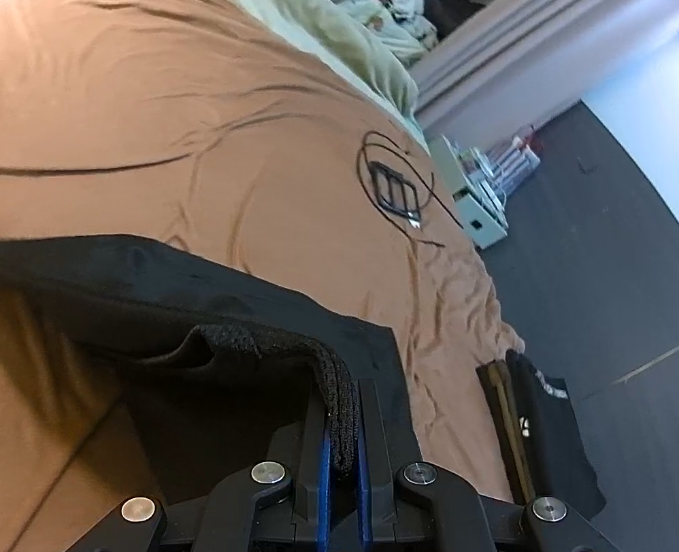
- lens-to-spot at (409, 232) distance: 31.7 in
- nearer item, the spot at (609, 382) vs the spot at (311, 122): the spot at (311, 122)
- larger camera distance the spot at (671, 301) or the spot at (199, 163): the spot at (671, 301)
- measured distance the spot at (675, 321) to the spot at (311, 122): 57.3 in
